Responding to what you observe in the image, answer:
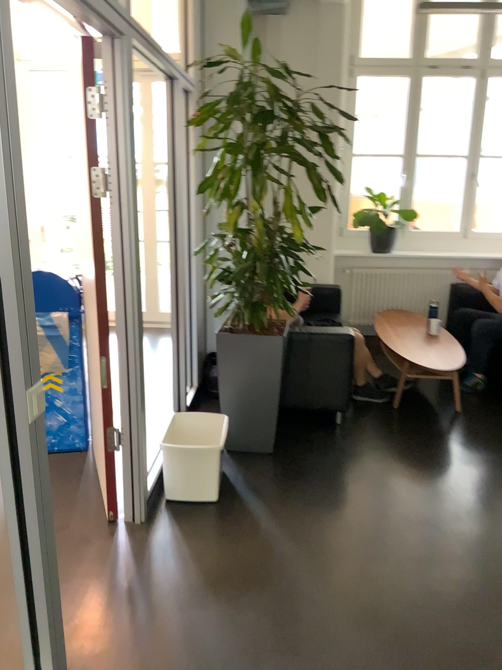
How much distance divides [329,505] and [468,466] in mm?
961

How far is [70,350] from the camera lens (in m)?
3.15

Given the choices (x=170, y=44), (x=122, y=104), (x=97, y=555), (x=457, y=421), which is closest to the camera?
(x=122, y=104)

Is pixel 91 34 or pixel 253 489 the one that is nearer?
pixel 91 34

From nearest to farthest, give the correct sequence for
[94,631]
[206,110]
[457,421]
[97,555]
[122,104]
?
1. [94,631]
2. [122,104]
3. [97,555]
4. [206,110]
5. [457,421]

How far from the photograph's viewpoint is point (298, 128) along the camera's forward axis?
2.93 meters

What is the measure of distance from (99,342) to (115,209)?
1.94 feet

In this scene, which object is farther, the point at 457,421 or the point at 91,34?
the point at 457,421

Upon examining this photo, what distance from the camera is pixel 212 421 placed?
3.03 metres

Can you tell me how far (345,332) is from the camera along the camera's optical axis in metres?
3.58

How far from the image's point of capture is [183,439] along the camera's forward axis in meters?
2.81

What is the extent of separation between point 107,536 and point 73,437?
34.2 inches

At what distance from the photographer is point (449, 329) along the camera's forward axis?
15.7 feet

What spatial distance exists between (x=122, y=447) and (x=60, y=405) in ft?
2.89

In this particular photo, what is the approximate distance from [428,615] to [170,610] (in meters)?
0.98

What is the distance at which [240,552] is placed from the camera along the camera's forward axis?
2439mm

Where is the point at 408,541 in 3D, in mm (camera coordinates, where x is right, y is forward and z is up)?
(718, 2535, -973)

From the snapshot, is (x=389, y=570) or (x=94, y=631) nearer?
(x=94, y=631)

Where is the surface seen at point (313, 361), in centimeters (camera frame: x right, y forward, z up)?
(41, 358, -22)

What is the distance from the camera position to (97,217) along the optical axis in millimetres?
2291

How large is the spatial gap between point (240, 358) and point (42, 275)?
121 centimetres

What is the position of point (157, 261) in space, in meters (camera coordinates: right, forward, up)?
(-0.55, 3.32, 0.39)

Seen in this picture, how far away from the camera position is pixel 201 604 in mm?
2129
